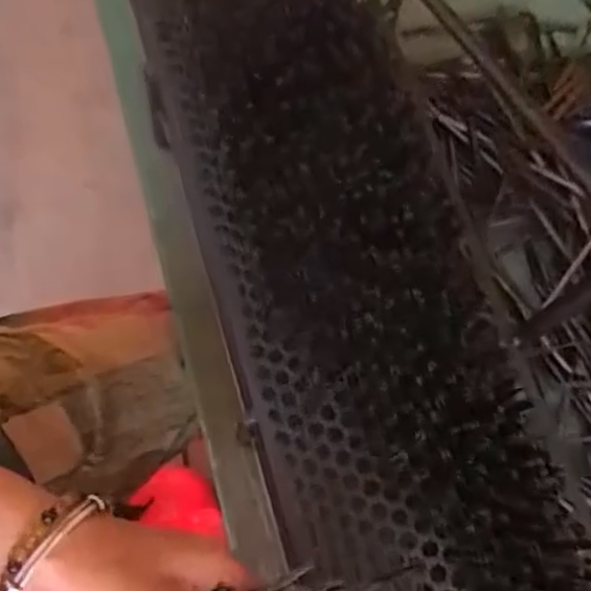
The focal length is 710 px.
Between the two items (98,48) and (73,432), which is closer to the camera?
(73,432)

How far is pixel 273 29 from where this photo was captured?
1.298 ft

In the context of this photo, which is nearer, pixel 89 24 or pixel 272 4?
pixel 272 4

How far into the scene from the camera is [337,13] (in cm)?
40.1

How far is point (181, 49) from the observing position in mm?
412

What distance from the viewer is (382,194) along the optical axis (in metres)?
0.368

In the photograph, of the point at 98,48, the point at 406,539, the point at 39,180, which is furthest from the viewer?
the point at 98,48

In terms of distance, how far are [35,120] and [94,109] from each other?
0.349 feet

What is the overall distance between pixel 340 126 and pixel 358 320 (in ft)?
0.357

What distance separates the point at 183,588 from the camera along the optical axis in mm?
286

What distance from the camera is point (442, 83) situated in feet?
1.673

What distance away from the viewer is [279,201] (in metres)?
0.366

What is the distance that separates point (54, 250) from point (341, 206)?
2.839 feet

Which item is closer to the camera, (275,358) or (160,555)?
(160,555)

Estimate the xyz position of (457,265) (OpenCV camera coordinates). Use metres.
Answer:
(0.082, -0.015, 0.365)

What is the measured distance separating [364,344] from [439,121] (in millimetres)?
217

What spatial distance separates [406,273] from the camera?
13.90 inches

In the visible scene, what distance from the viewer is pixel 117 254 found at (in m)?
1.125

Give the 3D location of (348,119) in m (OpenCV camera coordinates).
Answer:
(0.028, -0.092, 0.380)

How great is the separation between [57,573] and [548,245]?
364 millimetres

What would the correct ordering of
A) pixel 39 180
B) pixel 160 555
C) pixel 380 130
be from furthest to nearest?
1. pixel 39 180
2. pixel 380 130
3. pixel 160 555

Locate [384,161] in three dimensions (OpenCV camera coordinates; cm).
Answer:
(4.6, -6.9, 37.4)

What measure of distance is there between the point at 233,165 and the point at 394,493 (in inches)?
7.40
